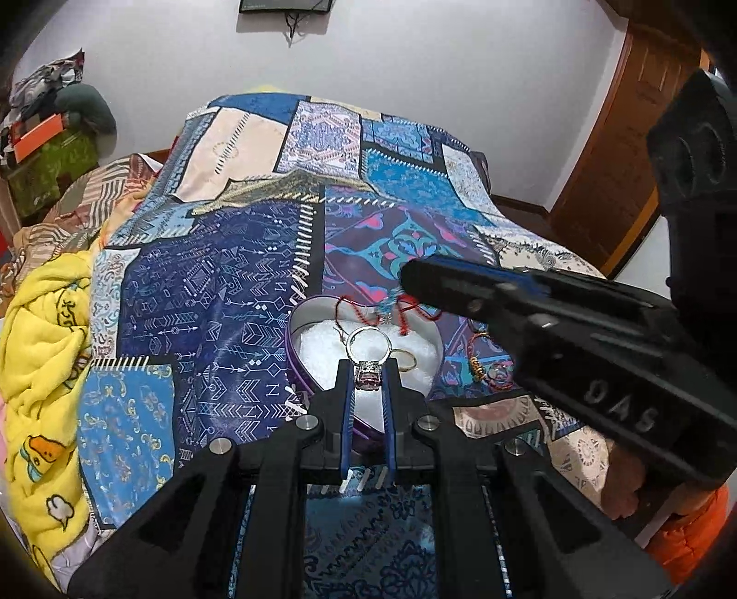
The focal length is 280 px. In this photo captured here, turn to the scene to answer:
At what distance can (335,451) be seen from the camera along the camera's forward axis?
0.232ft

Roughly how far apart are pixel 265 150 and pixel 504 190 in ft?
5.960

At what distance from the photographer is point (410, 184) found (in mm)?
569

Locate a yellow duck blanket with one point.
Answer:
(42, 350)

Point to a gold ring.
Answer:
[408,361]

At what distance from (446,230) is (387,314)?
0.164 m

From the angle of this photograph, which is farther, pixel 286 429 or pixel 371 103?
pixel 371 103

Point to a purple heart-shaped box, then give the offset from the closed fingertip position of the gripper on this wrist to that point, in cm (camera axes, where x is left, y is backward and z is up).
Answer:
(295, 364), offset (4.1, -2.1, -0.3)

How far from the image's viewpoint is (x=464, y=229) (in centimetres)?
33.8

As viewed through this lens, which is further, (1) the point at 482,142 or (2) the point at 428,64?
(1) the point at 482,142

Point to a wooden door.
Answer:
(613, 152)

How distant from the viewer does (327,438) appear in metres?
0.075

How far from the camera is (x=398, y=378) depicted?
104mm

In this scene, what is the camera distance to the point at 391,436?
7.7cm

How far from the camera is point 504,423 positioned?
18.4 centimetres

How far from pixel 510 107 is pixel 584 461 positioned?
1.823 metres

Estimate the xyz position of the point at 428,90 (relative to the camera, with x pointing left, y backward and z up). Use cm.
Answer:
(-30.7, -116.8, 107.7)

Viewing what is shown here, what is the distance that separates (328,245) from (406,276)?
0.146 m

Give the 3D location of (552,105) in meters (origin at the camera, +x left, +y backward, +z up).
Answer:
(-1.201, -1.246, 1.257)

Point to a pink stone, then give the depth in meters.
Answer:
(367,377), 0.125 meters

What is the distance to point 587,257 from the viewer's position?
1.500 meters

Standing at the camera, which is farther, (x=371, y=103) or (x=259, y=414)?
(x=371, y=103)
